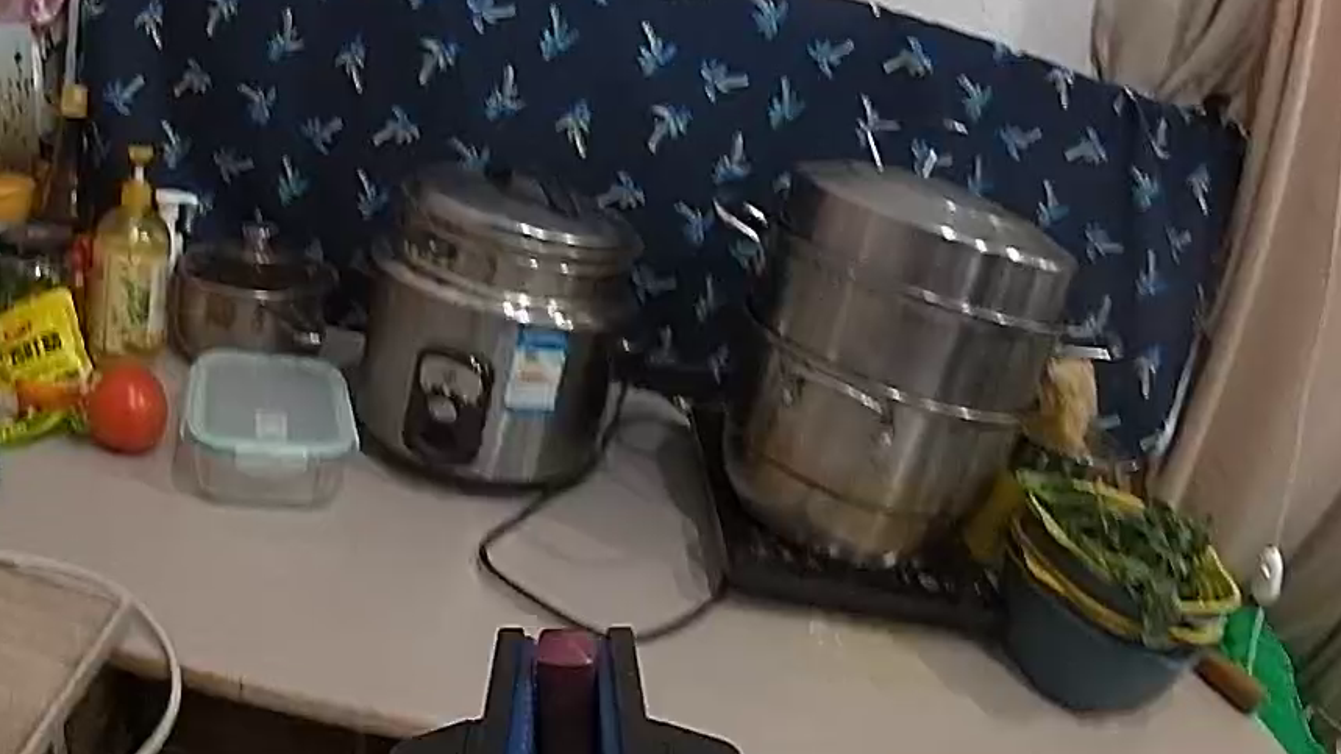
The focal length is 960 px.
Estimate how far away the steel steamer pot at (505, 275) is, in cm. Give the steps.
Actual size ≈ 28.9 cm
Edge pixels: (474, 486), (517, 176)
Size in the image = sqrt((517 - 474)^2 + (486 - 176)^2) = 313 px
Depth = focal length * actual size / size in the image = 960 * 28.9 / 313 = 88.6 cm
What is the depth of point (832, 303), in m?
0.759
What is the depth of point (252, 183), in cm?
109.7
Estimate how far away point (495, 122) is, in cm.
103.4
